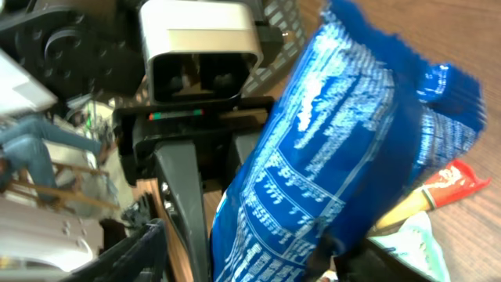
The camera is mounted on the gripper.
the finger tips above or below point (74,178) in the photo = Below
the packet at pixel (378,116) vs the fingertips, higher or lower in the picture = Higher
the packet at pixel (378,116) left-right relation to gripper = Right
